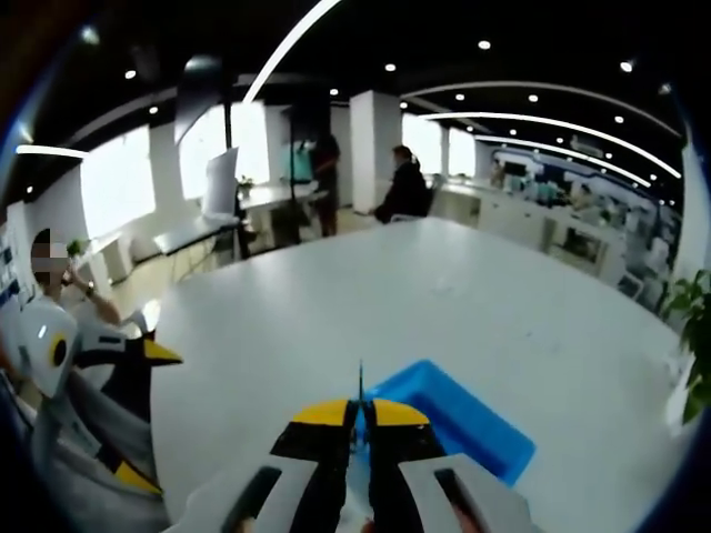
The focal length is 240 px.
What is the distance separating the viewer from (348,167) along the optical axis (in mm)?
3877

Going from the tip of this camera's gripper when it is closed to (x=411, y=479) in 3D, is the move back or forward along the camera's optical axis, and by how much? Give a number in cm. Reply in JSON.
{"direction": "back", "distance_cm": 8.0}

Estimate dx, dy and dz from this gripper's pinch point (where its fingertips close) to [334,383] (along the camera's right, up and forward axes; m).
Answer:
(-0.035, -0.073, 0.162)

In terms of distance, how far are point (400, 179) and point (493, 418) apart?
1681 mm

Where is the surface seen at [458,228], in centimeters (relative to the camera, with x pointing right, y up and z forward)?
(43.6, 23.4, 94.4)

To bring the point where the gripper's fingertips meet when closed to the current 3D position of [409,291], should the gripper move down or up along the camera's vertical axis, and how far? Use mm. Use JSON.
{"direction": "up", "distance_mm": 41}

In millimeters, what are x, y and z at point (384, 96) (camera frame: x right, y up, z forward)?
(403, 2843, 2748)

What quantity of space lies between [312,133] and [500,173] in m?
3.90

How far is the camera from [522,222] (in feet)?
6.07

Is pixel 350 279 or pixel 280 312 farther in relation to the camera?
pixel 350 279

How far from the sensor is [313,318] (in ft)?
1.35

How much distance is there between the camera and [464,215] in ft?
10.53

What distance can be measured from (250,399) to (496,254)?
76.7 centimetres

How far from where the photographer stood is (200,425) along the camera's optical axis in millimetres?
203

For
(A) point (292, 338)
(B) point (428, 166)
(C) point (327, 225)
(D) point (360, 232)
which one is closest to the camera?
(A) point (292, 338)

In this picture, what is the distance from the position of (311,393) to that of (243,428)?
0.10 metres

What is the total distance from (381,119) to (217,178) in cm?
317.5

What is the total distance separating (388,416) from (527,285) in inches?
23.39

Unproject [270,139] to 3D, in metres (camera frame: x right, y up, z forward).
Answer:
(-1.470, 2.376, 3.195)

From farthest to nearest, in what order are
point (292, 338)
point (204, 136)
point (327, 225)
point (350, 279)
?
point (204, 136) > point (327, 225) > point (350, 279) > point (292, 338)

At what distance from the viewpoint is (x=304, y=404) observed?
0.26 meters

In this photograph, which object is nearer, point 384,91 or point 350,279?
point 350,279

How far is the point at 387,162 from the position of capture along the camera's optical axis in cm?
334.5

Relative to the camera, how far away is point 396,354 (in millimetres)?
332

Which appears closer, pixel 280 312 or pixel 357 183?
pixel 280 312

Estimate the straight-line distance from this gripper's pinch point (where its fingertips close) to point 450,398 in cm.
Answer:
15.1

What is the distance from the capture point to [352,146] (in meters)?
3.39
